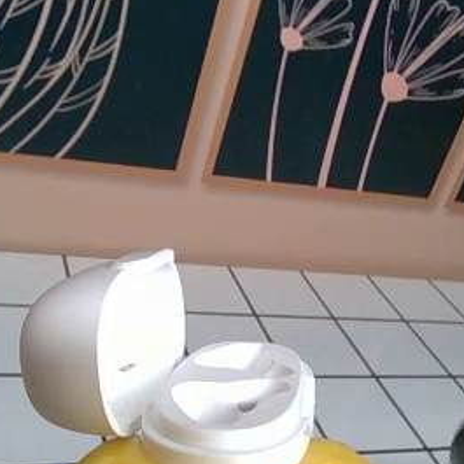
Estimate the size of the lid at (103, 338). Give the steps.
Actual span: about 2.2 cm
Edges: (90, 269), (121, 434)
Span in the image = sqrt((121 - 90)^2 + (434 - 269)^2) = 168 px
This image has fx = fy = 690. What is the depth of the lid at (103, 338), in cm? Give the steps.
Distance from the camera = focal length * actual span / span in the image = 690 * 2.2 / 168 = 9.0 cm
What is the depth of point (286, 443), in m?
0.083
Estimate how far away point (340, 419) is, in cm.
64.5
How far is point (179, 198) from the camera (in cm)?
78.8
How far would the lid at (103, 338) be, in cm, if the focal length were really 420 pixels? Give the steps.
Distance from the camera = focal length * actual span / span in the image = 420 * 2.2 / 168 = 5.5 cm
